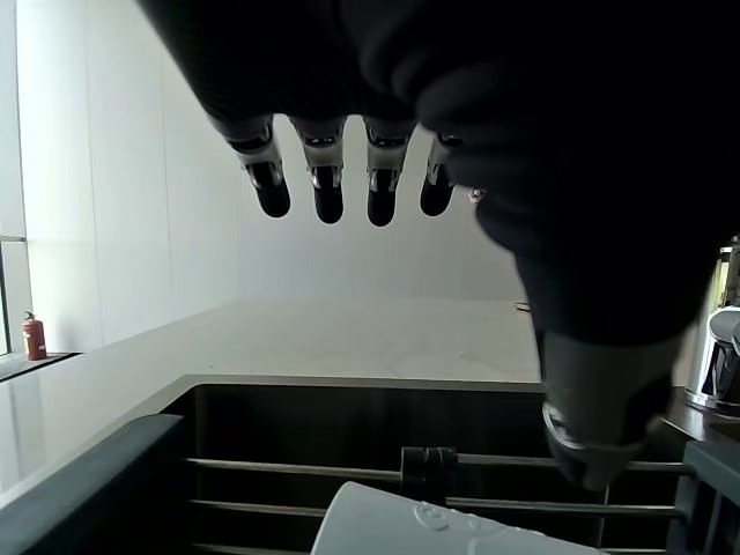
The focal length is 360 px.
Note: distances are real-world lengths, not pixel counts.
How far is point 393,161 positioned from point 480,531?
0.506 feet

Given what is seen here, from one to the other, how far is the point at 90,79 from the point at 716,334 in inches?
62.95

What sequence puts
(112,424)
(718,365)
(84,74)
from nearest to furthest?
(112,424), (718,365), (84,74)

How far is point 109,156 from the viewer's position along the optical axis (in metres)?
1.151

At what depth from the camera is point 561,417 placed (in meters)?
0.084

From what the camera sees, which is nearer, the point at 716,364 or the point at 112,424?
the point at 112,424

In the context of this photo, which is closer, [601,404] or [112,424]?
[601,404]

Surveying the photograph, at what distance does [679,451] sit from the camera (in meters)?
0.259

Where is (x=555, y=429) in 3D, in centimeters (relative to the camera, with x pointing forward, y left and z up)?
(8.9, -4.4, -3.3)

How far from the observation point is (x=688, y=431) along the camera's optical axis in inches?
10.16

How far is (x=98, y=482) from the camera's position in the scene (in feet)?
0.501

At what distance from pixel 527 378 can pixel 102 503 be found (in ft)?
1.207

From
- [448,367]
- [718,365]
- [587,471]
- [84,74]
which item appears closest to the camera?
[587,471]

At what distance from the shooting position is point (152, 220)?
1168mm

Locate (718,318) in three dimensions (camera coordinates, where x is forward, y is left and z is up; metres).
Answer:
(0.304, -0.288, -0.018)

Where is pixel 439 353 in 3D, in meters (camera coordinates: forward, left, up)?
(0.463, -0.080, -0.072)

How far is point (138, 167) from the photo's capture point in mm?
1145

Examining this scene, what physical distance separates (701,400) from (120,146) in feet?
4.855

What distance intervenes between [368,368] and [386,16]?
1.169 feet

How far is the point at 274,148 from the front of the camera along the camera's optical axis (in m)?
0.144

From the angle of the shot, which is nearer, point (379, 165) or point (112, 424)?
point (379, 165)

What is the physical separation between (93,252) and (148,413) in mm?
1291

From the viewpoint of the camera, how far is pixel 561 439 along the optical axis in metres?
0.089
